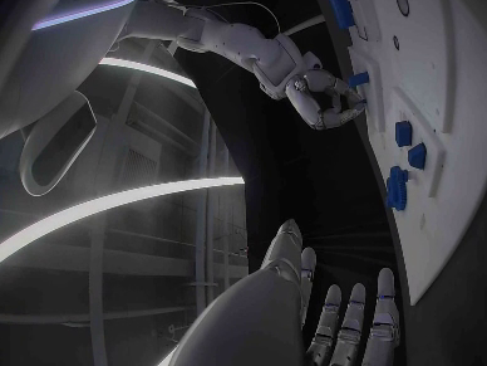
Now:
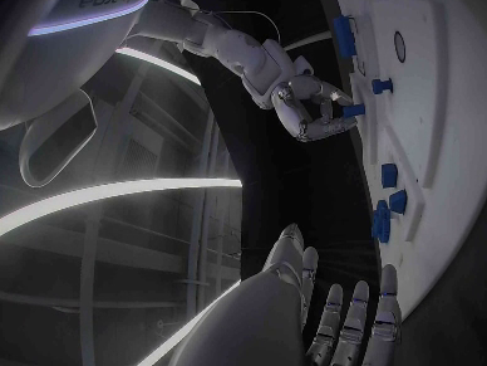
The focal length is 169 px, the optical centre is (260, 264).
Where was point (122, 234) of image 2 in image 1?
[127, 244]
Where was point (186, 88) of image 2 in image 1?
[180, 92]
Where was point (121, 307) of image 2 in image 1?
[131, 316]
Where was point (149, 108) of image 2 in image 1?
[145, 116]
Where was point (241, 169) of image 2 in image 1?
[242, 166]
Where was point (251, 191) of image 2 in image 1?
[252, 188]
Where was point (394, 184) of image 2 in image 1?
[409, 142]
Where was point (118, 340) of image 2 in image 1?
[130, 349]
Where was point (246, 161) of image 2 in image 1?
[247, 158]
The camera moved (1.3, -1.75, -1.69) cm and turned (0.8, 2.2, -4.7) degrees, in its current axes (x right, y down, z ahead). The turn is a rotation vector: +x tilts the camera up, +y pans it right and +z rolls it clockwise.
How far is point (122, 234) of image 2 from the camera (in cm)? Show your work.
In image 1: (127, 244)
Lens distortion: too large to triangulate
Depth by eye ≈ 172.7 cm
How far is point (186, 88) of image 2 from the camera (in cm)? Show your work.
In image 1: (180, 92)
Lens distortion: too large to triangulate
Depth by eye ≈ 240.0 cm
